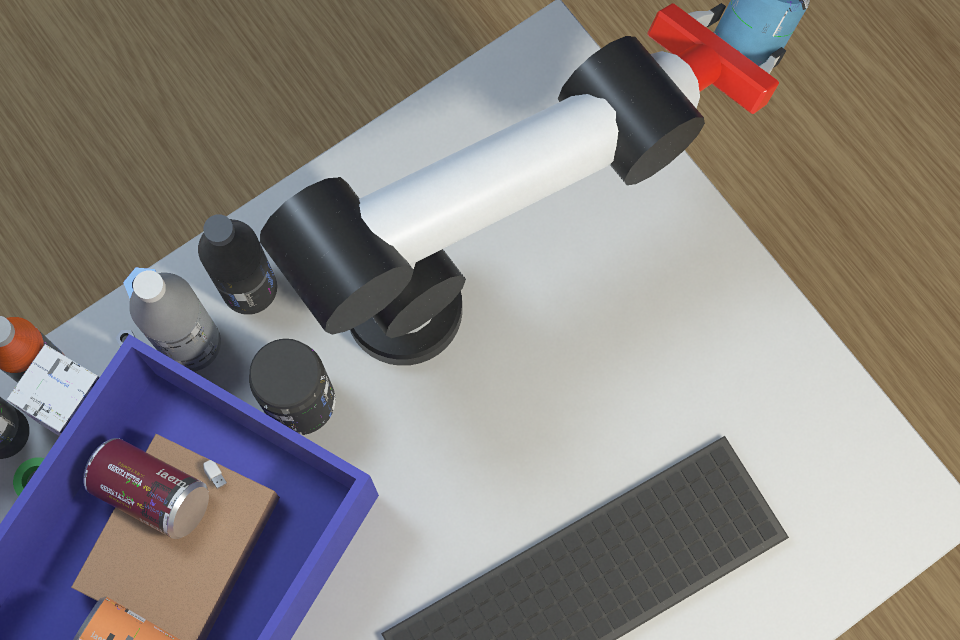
A straight line from the USB stick near column 214, row 474 to the box near column 52, row 389 would be 0.2 m long.
Along the camera's viewing axis, the can near column 146, row 488 is 1.5 m out.
The photo places the USB stick near column 214, row 474 at a depth of 1.6 m.
Going straight from the bottle near column 174, row 319 to the can near column 146, row 488 covers 0.2 m.
Measured from the camera, the box near column 52, row 389 is 1.5 m away.
